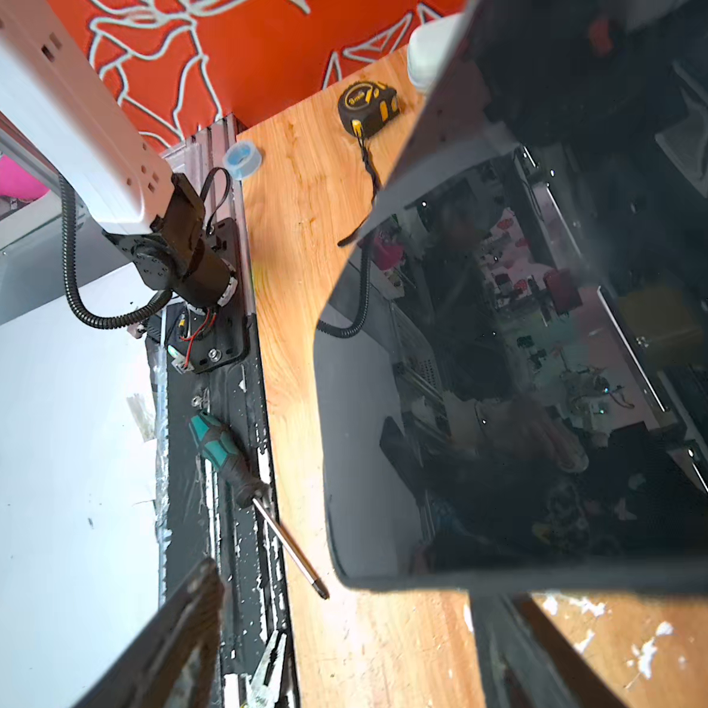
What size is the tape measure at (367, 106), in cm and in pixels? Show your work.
Actual span ~ 6.5 cm
Edge pixels: (349, 86), (384, 125)
Apparent span = sqrt((384 - 349)**2 + (125 - 86)**2) = 52 px
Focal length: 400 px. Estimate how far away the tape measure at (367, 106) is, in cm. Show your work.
Depth = focal length * actual span / apparent span = 400 * 6.5 / 52 = 50.0 cm
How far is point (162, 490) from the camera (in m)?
0.416
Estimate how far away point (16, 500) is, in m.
0.482
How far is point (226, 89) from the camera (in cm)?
61.6
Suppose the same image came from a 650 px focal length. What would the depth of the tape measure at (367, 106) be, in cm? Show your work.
Depth = focal length * actual span / apparent span = 650 * 6.5 / 52 = 81.2 cm
